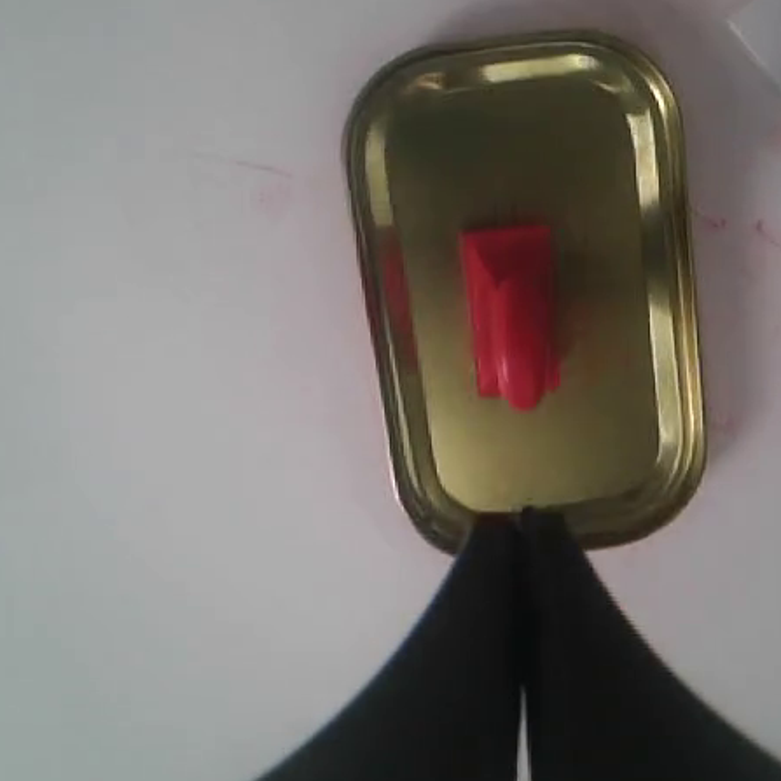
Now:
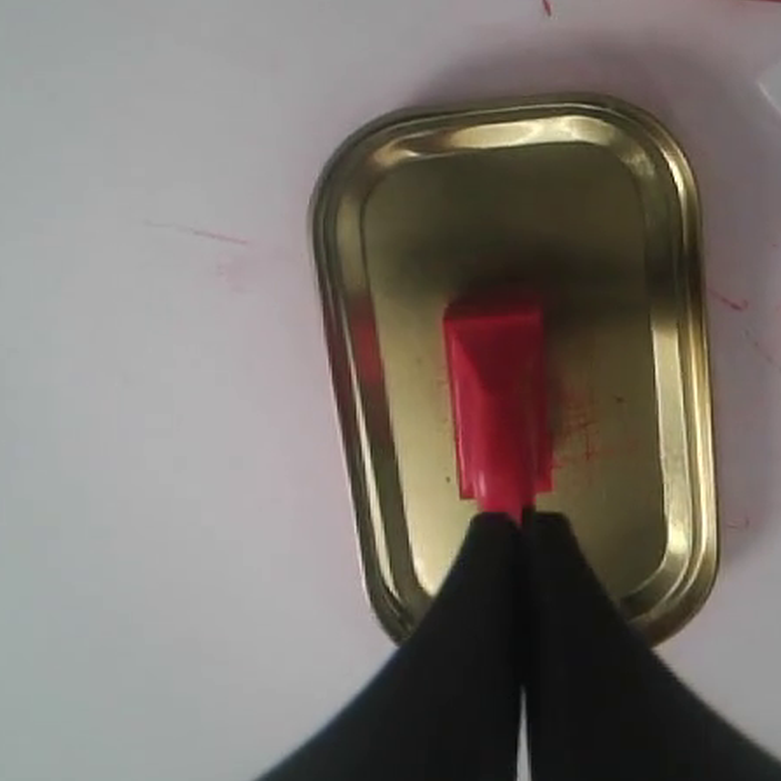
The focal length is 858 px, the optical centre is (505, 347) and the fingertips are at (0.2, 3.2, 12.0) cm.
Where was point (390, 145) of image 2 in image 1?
[414, 81]
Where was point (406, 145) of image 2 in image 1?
[427, 81]
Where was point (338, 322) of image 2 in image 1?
[367, 242]
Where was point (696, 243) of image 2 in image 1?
[679, 168]
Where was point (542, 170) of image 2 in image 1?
[545, 104]
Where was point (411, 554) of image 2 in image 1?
[434, 459]
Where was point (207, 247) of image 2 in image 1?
[246, 178]
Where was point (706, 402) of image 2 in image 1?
[692, 315]
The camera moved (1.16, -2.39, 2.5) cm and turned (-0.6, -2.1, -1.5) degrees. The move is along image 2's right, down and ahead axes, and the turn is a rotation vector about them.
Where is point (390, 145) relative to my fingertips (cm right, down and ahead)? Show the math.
Same point in image 1: (414, 81)
Lens distortion: small
Corrected for the turn = (414, 81) rotated by (0.6, 2.1, 1.5) degrees = (453, 70)
Shift in y = 70 - 145 = -75 px
Pixels from centre = 70 - 347 = -277 px
Depth = (focal length * move down - pixels from centre * move ahead) / shift = (858 * (-2.39) - (-277) * 2.5) / (-75) = (-2050.62 - (-692.5)) / (-75) = -1358.12 / (-75) = 18.1 cm
Right of the camera = (x - centre x) * depth / focal length = (390 - 505) * 18.1 / 858 = -2.4 cm
Down from the camera = (y - centre y) * depth / focal length = (145 - 347) * 18.1 / 858 = -4.3 cm
Offset = (right, down, depth) - fingertips = (-2.4, -4.3, 18.1) - (0.2, 3.2, 12.0) = (-2.6, -7.5, 6.1) cm
Between the fingers? no
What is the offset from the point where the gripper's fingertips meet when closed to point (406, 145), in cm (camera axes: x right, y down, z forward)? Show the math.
Same point in image 1: (427, 81)
Lens distortion: small
Corrected for the turn = (427, 81) rotated by (0.6, 2.1, 1.5) degrees = (466, 70)
Shift in y = 70 - 145 = -75 px
Pixels from centre = 70 - 347 = -277 px
Depth = (focal length * move down - pixels from centre * move ahead) / shift = (858 * (-2.39) - (-277) * 2.5) / (-75) = (-2050.62 - (-692.5)) / (-75) = -1358.12 / (-75) = 18.1 cm
Right of the camera = (x - centre x) * depth / focal length = (406 - 505) * 18.1 / 858 = -2.1 cm
Down from the camera = (y - centre y) * depth / focal length = (145 - 347) * 18.1 / 858 = -4.3 cm
Offset = (right, down, depth) - fingertips = (-2.1, -4.3, 18.1) - (0.2, 3.2, 12.0) = (-2.3, -7.5, 6.1) cm
Between the fingers? no
